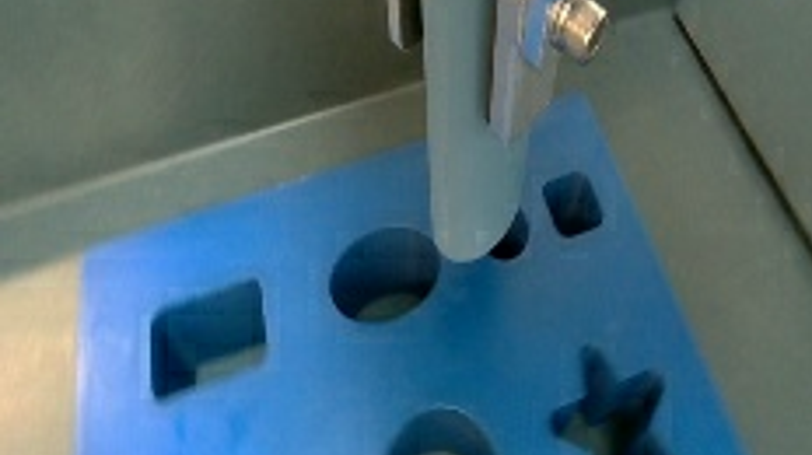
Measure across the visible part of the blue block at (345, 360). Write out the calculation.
Real size ≈ 23.5 cm
Edges: (82, 360), (698, 360)
Apparent size = 698 - 82 = 616 px
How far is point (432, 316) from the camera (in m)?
0.22
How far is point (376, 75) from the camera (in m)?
0.32
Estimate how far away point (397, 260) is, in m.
0.25
